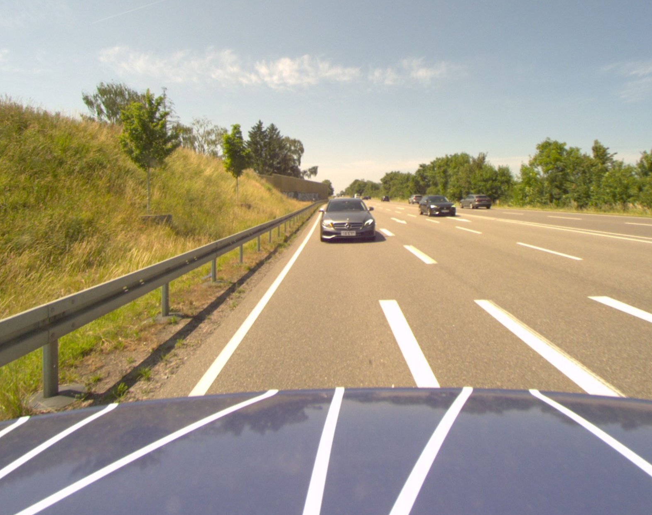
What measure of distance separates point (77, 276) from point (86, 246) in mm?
2520

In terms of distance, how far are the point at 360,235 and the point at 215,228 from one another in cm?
798

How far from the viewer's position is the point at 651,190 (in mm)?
25440

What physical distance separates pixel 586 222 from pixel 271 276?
691 inches

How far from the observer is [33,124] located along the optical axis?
1469 centimetres

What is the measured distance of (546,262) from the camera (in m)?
8.80

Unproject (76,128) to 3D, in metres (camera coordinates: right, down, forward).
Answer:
(-11.14, -5.82, 16.75)

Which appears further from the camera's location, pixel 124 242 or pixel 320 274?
pixel 124 242

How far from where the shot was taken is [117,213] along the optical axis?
14.4 meters

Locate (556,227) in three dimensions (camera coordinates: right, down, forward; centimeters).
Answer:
(1026, -136, 1632)

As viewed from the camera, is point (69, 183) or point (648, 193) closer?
point (69, 183)

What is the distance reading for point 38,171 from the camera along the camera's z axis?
13.2m

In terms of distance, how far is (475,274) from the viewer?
7665mm

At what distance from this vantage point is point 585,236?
13019 millimetres

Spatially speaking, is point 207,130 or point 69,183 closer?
point 69,183

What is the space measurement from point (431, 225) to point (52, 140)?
16980mm

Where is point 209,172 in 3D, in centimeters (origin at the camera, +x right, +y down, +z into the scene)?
(-746, -558, 2429)

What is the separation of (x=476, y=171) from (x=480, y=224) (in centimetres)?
3874

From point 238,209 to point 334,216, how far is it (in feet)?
31.3

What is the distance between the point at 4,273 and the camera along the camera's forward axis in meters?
9.50

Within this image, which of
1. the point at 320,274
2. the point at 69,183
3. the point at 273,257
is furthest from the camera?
the point at 69,183

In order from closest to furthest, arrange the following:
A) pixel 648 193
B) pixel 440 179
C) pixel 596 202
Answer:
pixel 648 193
pixel 596 202
pixel 440 179

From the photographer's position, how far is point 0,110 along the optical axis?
1382 cm
